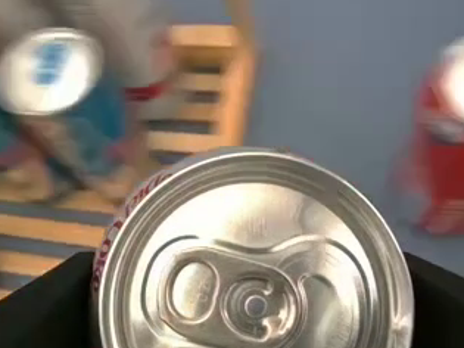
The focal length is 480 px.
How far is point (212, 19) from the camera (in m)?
0.432
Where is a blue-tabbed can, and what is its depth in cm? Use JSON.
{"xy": [59, 92], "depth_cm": 24.5}
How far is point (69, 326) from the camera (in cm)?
8.3
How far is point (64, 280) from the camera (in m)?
0.088
